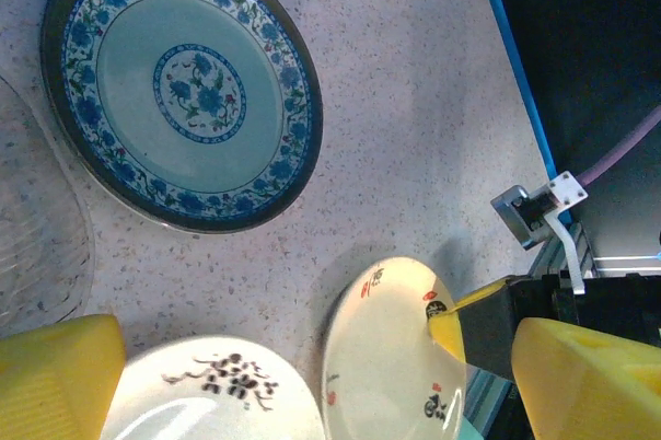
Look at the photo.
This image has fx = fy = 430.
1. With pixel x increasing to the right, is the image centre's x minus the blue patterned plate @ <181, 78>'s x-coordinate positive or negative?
positive
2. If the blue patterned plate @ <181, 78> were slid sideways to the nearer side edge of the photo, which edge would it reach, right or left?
left
